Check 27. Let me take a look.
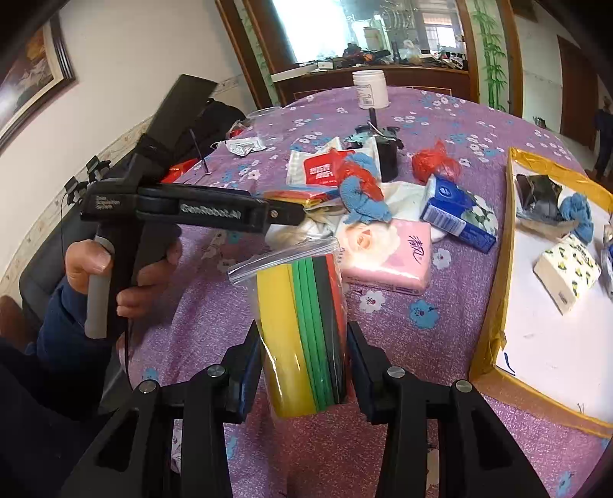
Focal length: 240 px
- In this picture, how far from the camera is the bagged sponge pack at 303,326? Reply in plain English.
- The z-distance from the camera to the bagged sponge pack at 303,326 is 10.3 cm.
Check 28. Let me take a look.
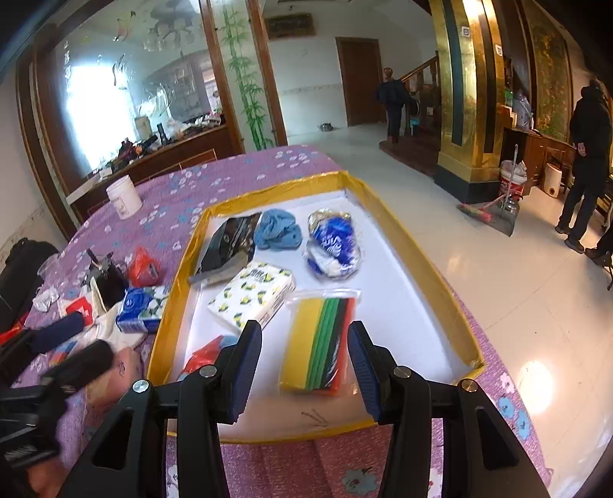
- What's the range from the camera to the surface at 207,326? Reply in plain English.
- The camera sees the surface at 207,326 at a depth of 21.9 cm.
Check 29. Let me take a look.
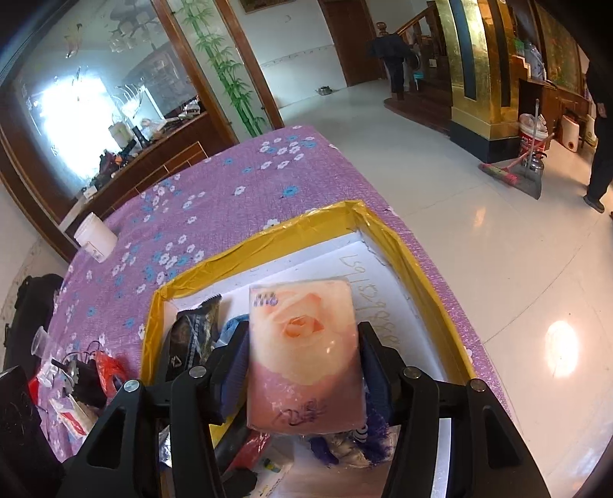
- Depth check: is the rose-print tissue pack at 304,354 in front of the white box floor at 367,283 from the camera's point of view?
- Yes.
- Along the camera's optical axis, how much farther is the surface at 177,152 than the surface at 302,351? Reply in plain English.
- The depth of the surface at 177,152 exceeds that of the surface at 302,351 by 82.5 cm.
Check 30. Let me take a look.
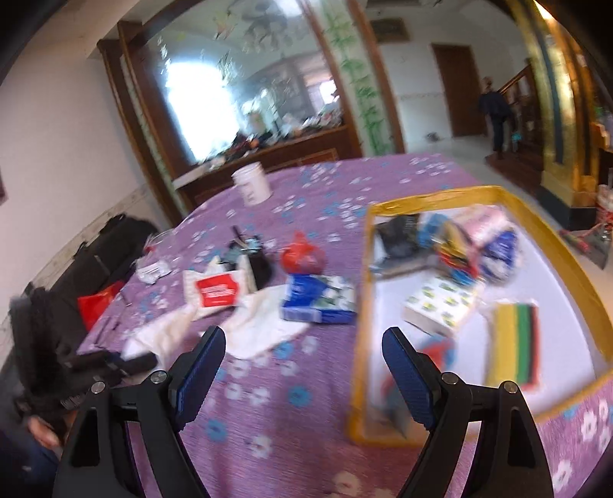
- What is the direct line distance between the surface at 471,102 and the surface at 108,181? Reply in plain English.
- The surface at 108,181 lies at a distance from the surface at 471,102 of about 569.1 cm.
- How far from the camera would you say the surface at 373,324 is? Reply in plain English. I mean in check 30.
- The range from the camera to the surface at 373,324 is 21.8 cm.
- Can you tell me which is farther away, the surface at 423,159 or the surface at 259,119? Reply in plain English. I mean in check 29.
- Between the surface at 423,159 and the surface at 259,119, the one lying at greater depth is the surface at 423,159.
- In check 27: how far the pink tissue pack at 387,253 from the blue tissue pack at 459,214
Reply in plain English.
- A straight line from the pink tissue pack at 387,253 to the blue tissue pack at 459,214 would be 7.3 cm long.
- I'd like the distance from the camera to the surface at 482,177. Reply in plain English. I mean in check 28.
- The z-distance from the camera to the surface at 482,177 is 148.5 cm.
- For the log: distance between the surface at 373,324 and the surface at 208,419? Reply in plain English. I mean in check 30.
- distance from the surface at 373,324 to the surface at 208,419 is roughly 18.9 cm
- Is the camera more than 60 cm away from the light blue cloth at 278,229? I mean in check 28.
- No.
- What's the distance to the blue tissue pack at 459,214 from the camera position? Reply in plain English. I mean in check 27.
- The depth at the blue tissue pack at 459,214 is 15.6 cm.
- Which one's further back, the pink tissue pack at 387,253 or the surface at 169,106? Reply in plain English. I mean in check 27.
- As for the pink tissue pack at 387,253 and the surface at 169,106, the farther away is the pink tissue pack at 387,253.
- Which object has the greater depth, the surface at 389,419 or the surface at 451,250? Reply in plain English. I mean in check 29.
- When the surface at 389,419 and the surface at 451,250 are compared by camera distance, the farther is the surface at 451,250.
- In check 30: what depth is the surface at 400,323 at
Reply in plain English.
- The z-distance from the camera to the surface at 400,323 is 20.8 cm.
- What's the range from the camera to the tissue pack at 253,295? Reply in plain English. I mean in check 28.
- The distance from the camera to the tissue pack at 253,295 is 20.4 cm.
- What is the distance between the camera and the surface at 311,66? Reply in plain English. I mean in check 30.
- The distance from the camera to the surface at 311,66 is 100.9 cm.
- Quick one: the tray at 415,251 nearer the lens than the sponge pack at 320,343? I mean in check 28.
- No.
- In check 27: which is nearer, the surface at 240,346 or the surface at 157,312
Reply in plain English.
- In the depth comparison of the surface at 240,346 and the surface at 157,312, the closer one is the surface at 240,346.
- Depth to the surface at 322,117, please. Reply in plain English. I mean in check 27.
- The surface at 322,117 appears at a camera distance of 51.9 cm.
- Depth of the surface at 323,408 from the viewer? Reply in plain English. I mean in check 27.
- The camera sees the surface at 323,408 at a depth of 9.0 cm.
